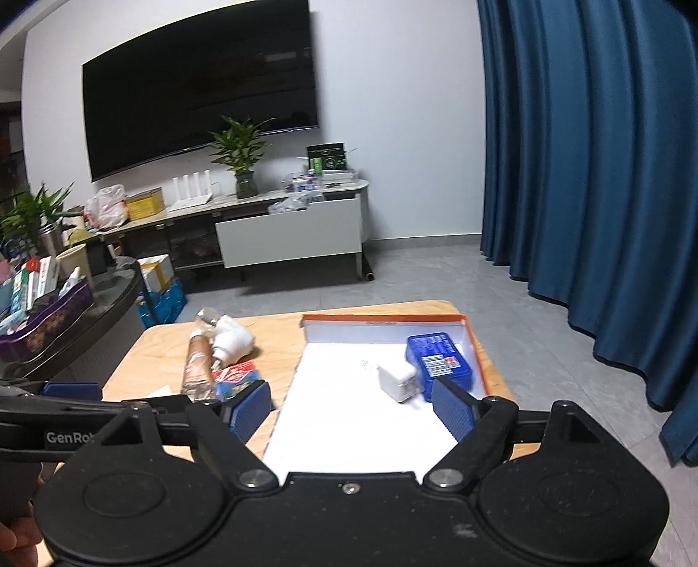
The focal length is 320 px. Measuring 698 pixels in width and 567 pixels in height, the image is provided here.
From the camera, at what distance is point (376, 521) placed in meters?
0.05

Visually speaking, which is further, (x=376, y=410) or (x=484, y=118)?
(x=484, y=118)

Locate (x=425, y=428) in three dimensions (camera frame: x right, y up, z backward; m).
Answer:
(0.080, -0.131, -0.325)

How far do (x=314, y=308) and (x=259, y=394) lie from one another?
1.25 meters

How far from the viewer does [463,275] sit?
1544 millimetres

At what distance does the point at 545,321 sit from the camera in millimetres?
1144

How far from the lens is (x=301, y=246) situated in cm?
135.5

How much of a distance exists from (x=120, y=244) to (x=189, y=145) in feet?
2.10

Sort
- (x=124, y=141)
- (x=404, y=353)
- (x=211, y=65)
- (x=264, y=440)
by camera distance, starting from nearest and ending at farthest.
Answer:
(x=264, y=440), (x=404, y=353), (x=211, y=65), (x=124, y=141)

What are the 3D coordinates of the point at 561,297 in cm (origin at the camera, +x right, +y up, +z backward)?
(91.7, 3.9, -120.1)

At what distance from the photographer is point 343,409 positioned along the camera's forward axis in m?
0.36

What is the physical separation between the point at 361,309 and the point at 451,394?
1.490ft

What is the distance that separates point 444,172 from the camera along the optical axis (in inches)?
65.57

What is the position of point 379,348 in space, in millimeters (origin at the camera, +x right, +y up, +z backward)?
(41, -59, -453)

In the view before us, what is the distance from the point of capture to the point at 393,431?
1.072 ft

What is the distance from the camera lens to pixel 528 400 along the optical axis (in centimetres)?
81.3

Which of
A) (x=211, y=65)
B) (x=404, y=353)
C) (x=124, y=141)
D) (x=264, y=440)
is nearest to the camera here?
(x=264, y=440)

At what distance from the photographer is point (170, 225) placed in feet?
4.41

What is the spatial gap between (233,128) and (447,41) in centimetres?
122.9

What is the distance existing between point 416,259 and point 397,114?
2.658 ft

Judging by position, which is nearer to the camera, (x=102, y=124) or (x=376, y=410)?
(x=376, y=410)

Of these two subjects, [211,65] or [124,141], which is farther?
[124,141]

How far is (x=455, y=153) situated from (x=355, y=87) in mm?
656
